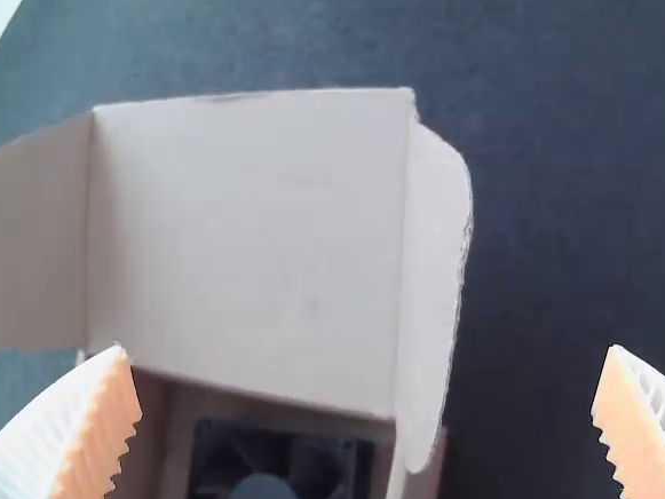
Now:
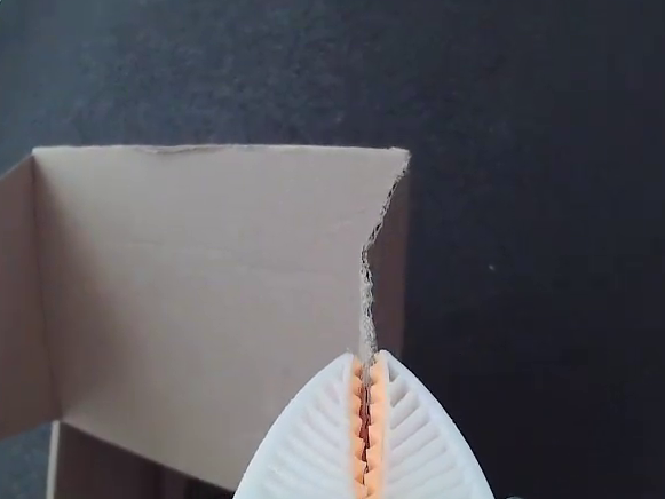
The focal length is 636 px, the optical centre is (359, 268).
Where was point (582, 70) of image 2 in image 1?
[544, 75]
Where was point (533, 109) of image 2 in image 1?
[503, 107]
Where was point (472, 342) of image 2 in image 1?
hidden
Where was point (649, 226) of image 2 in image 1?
[603, 198]
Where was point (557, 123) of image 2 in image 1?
[523, 117]
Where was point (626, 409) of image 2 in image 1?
[590, 349]
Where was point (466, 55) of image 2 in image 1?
[446, 65]
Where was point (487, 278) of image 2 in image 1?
hidden
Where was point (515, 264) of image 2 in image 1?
[488, 231]
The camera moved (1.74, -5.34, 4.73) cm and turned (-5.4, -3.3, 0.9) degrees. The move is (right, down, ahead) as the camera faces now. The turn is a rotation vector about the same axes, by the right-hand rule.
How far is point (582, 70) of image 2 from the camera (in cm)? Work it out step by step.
Match in image 1: (544, 75)
Lens distortion: too large to triangulate
Depth by eye ≈ 30.5 cm
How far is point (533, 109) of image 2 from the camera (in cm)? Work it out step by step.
Match in image 1: (503, 107)
Lens distortion: too large to triangulate
Depth by eye ≈ 30.9 cm
